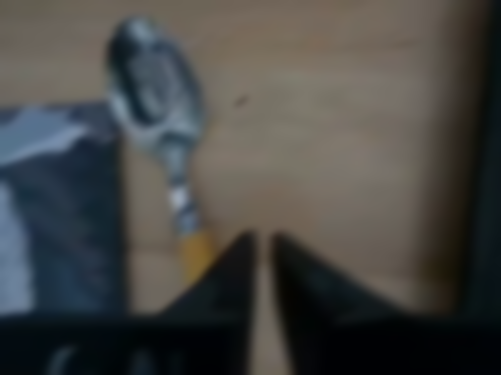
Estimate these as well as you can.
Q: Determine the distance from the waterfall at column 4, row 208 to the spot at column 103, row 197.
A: My estimate is 0.049m.
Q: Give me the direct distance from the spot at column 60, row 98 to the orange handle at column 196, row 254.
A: Looks like 0.097m.
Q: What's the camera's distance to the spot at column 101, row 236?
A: Looks like 0.157m.
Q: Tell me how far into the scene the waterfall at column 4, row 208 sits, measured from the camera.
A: About 0.156m from the camera.
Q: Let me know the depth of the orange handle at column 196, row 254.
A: That's 0.153m.
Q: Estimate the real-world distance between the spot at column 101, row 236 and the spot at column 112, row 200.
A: That's roughly 0.018m.
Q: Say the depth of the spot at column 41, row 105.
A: It's 0.155m away.
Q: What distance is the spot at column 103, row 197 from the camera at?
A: I'd estimate 0.157m.
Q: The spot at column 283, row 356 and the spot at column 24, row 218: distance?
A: Looks like 0.142m.
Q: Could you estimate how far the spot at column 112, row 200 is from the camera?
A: Roughly 0.157m from the viewpoint.
